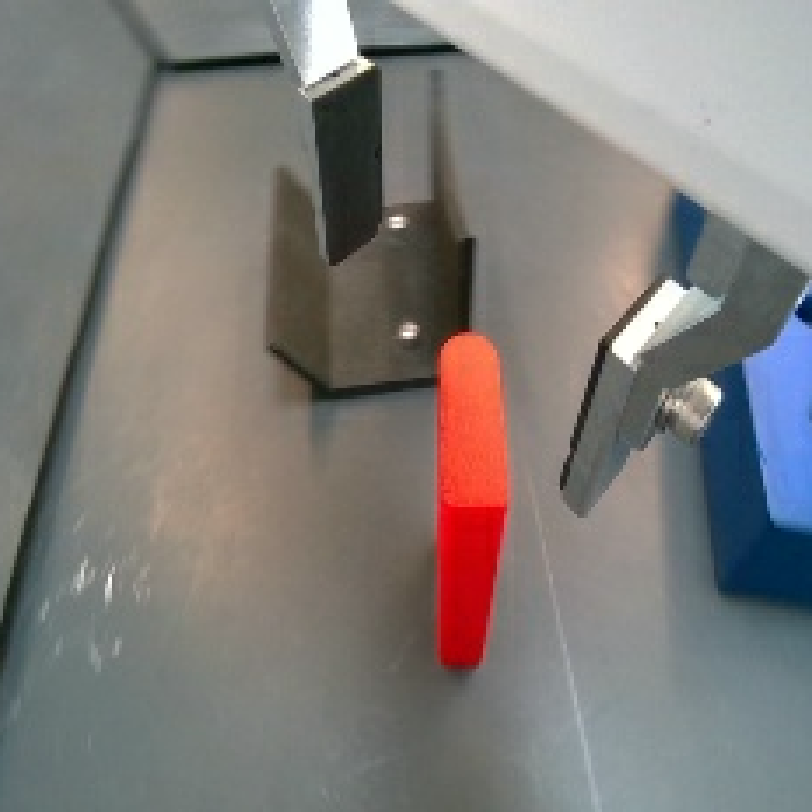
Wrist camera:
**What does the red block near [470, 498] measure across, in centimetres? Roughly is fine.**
2 cm.

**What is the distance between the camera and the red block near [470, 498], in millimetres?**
159 mm.

